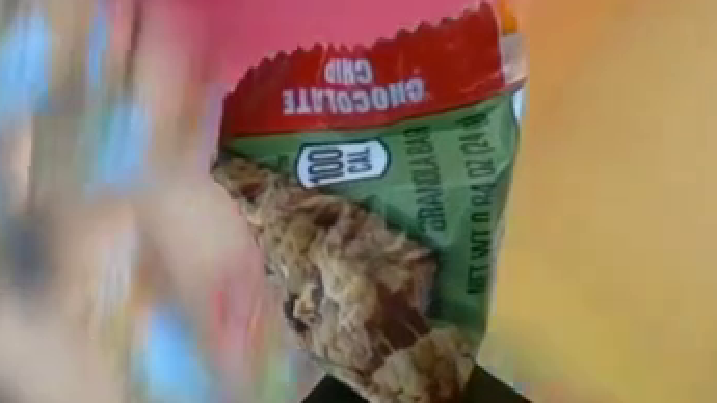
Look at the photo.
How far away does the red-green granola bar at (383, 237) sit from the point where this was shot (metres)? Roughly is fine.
0.09 metres
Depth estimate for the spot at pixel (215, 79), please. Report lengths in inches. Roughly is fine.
12 inches
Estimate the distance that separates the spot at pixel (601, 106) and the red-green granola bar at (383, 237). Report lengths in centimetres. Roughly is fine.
18 centimetres
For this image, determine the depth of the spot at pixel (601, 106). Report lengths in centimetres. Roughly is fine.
25 centimetres
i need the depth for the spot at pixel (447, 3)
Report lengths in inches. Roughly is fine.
11 inches
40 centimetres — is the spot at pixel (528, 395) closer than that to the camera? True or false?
True
